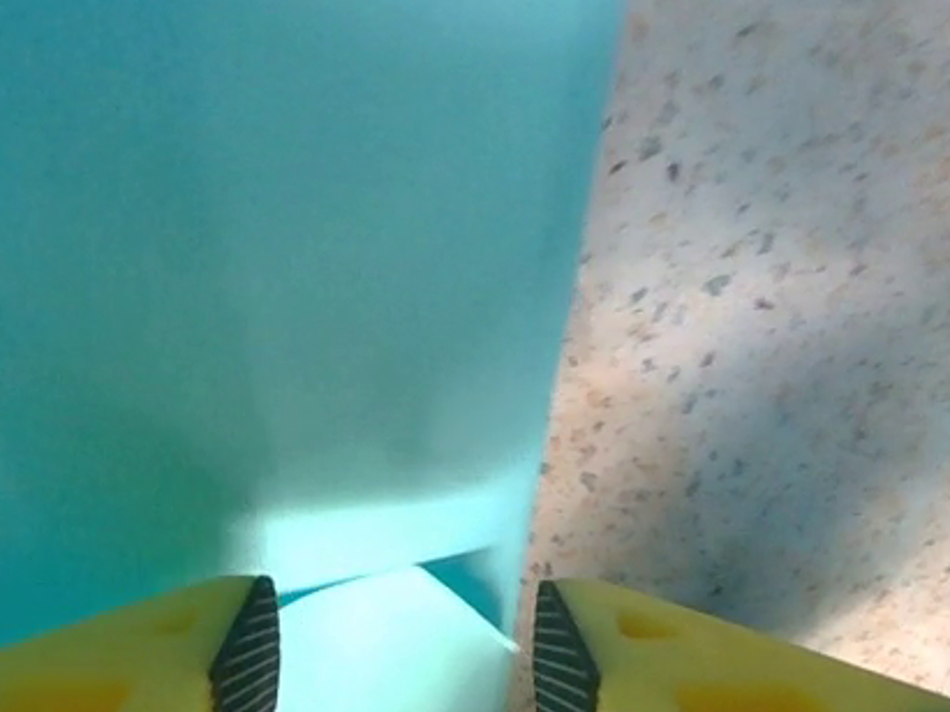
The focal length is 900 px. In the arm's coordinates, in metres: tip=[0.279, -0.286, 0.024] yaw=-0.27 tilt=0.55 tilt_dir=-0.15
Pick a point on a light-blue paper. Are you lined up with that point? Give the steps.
Light-blue paper: pixel (128, 93)
Spot straight below the gripper: (332, 531)
Offset right in the picture ≈ -0.018 m
Offset up in the picture ≈ 0.054 m
Picture right, in the arm's axes = (cos(yaw), sin(yaw)) = (cos(-0.27), sin(-0.27)) = (0.964, -0.267)
Picture up, in the arm's axes = (-sin(yaw), cos(yaw)) = (0.267, 0.964)
Move = offset right * picture right + offset up * picture up = -0.018 * (0.964, -0.267) + 0.054 * (0.267, 0.964) = (-0.003, 0.057) m
Target = tip + move = (0.279, -0.286) + (-0.003, 0.057) = (0.276, -0.229) m
Distance to move = sqrt((-0.003)^2 + 0.057^2) = 0.057 m
Lined up (within 0.02 m)? 0.057 >= 0.02, so no
